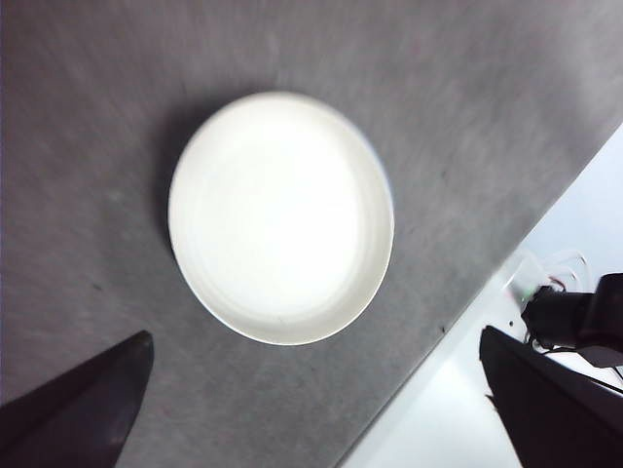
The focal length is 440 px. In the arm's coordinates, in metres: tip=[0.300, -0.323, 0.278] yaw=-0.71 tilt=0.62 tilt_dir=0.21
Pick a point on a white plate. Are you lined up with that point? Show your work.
White plate: at (283, 219)
Going straight down, the gripper lands at: (193, 307)
Gap right in the picture ~ 0.073 m
Gap up in the picture ~ 0.075 m
Picture right, in the arm's axes = (cos(yaw), sin(yaw)) = (cos(-0.71), sin(-0.71)) = (0.758, -0.652)
Picture up, in the arm's axes = (-sin(yaw), cos(yaw)) = (0.652, 0.758)
Move = gap right * picture right + gap up * picture up = 0.073 * (0.758, -0.652) + 0.075 * (0.652, 0.758) = (0.104, 0.009) m
Goal = tip + move = (0.300, -0.323) + (0.104, 0.009) = (0.404, -0.314) m
Length of the move = sqrt(0.104**2 + 0.009**2) = 0.104 m
Lined up (within 0.02 m)? 0.104 >= 0.02, so no
